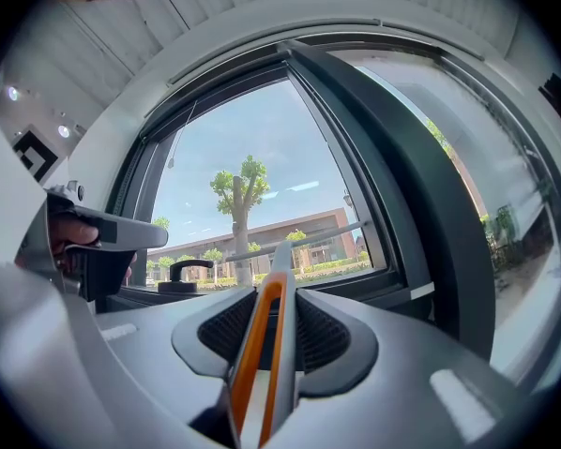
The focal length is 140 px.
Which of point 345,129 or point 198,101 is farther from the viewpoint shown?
point 198,101

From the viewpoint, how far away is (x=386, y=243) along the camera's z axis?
6.20 inches

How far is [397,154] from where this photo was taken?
136 mm

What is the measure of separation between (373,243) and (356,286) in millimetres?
74

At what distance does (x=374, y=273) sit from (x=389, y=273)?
0.02m

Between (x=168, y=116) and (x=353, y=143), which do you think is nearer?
(x=353, y=143)

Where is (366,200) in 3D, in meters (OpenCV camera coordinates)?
(0.123, -0.035, 0.183)

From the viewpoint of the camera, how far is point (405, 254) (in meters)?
0.13

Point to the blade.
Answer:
[296, 242]

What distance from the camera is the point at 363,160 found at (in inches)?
6.56

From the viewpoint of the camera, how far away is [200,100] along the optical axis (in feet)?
1.39

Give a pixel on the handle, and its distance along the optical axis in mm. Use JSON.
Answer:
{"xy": [176, 273], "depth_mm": 258}

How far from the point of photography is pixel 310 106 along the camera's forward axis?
0.961ft

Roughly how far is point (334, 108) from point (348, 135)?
78 millimetres

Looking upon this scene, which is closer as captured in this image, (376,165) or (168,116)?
(376,165)

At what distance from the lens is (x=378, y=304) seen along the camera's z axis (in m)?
0.12

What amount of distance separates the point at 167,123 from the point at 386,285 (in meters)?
0.92

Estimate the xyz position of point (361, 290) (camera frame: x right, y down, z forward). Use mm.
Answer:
(97, 79, 147)

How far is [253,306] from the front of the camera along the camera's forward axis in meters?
0.10
